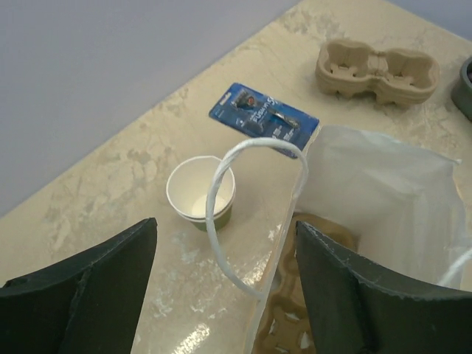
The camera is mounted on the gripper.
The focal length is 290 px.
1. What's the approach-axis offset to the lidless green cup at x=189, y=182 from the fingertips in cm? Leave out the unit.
17.5
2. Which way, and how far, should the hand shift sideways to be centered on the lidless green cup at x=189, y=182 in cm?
6.0 to the left
